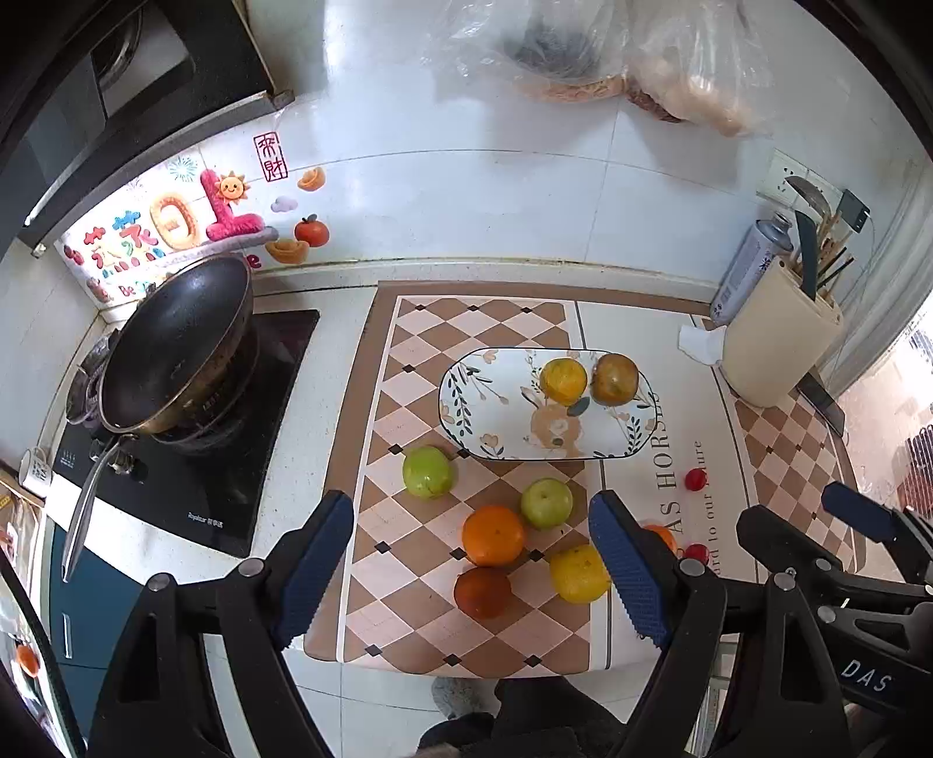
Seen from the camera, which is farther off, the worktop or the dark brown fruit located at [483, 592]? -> worktop
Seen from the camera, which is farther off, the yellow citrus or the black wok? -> black wok
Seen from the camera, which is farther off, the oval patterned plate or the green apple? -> oval patterned plate
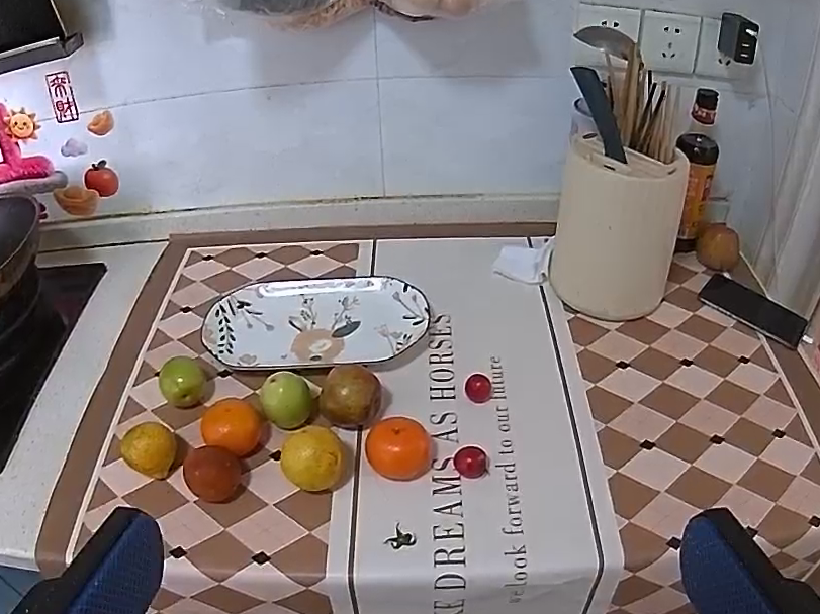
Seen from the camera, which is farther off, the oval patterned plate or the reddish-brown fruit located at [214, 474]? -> oval patterned plate
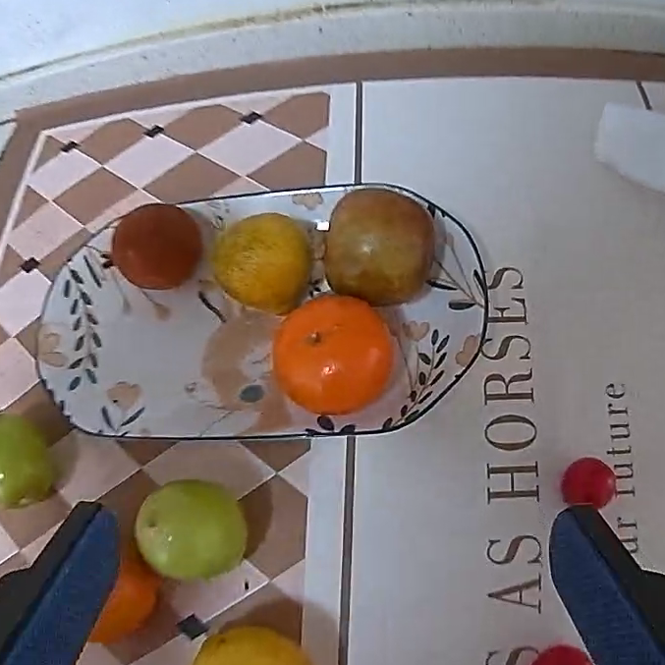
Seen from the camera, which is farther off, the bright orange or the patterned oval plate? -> patterned oval plate
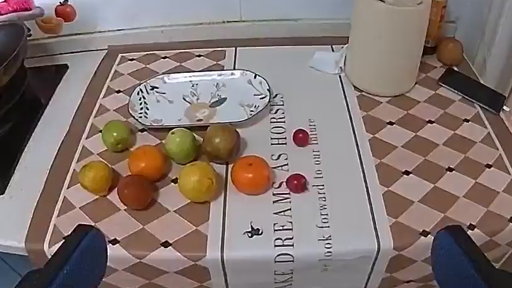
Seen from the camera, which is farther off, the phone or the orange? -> phone
